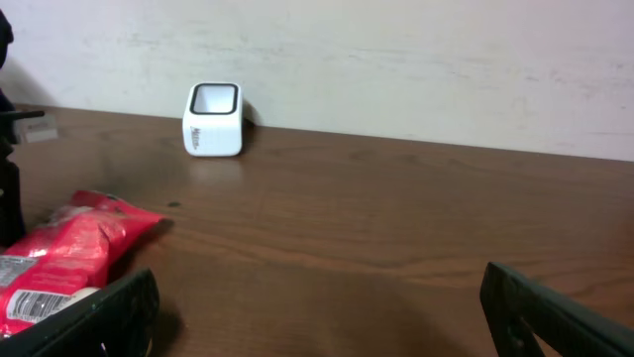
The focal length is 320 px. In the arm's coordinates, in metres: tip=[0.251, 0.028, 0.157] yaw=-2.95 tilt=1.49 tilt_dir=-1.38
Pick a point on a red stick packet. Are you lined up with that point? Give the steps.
Red stick packet: at (55, 263)
Where the gripper would land, going straight down: below the image
Error right in the image: about -0.210 m
Error up in the image: about 0.128 m
Image right, in the arm's axes = (cos(yaw), sin(yaw)) = (cos(-2.95), sin(-2.95)) = (-0.982, -0.190)
Image up, in the arm's axes = (-sin(yaw), cos(yaw)) = (0.190, -0.982)
Move = error right * image right + error up * image up = -0.210 * (-0.982, -0.190) + 0.128 * (0.190, -0.982) = (0.231, -0.086) m
Target = tip + move = (0.251, 0.028) + (0.231, -0.086) = (0.482, -0.058) m
Distance to move = sqrt(0.231^2 + (-0.086)^2) = 0.246 m
Lined up (within 0.02 m)? 0.246 >= 0.02, so no
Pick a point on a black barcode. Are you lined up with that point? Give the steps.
Black barcode: at (34, 305)
Where the gripper would land, going straight down: below the image
Error right in the image: about -0.202 m
Error up in the image: about 0.092 m
Image right, in the arm's axes = (cos(yaw), sin(yaw)) = (cos(-2.95), sin(-2.95)) = (-0.982, -0.190)
Image up, in the arm's axes = (-sin(yaw), cos(yaw)) = (0.190, -0.982)
Move = error right * image right + error up * image up = -0.202 * (-0.982, -0.190) + 0.092 * (0.190, -0.982) = (0.216, -0.052) m
Target = tip + move = (0.251, 0.028) + (0.216, -0.052) = (0.467, -0.024) m
Distance to move = sqrt(0.216^2 + (-0.052)^2) = 0.222 m
Lined up (within 0.02 m)? 0.222 >= 0.02, so no
